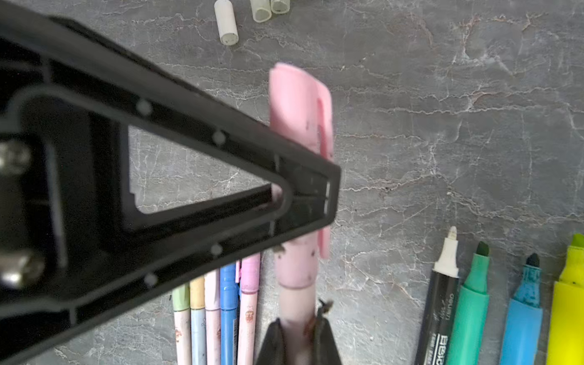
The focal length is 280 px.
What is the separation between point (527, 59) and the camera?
0.562 ft

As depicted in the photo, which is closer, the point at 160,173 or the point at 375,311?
the point at 375,311

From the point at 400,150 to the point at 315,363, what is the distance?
0.488ft

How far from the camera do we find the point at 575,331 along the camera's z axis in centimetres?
14.3

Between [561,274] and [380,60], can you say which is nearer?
[561,274]

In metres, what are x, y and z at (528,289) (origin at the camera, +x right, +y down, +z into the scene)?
(0.130, 0.055, 0.153)

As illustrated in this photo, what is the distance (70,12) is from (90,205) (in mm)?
363

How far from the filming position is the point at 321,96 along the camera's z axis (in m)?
0.081

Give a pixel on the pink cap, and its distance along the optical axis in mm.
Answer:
(298, 111), 74 mm

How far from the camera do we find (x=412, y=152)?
0.615 feet

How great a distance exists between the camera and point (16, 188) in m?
0.056

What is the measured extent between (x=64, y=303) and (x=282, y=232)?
0.156 feet

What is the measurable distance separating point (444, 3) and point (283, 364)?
0.735ft

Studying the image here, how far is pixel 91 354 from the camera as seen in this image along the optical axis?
10.16 inches

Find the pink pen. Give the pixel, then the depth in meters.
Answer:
[295, 301], 0.084 meters

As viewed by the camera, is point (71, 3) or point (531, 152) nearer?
point (531, 152)

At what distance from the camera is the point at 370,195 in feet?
0.636

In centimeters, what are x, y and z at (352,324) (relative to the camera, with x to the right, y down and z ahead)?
(4.1, 8.9, 19.0)

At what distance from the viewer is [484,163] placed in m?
0.174
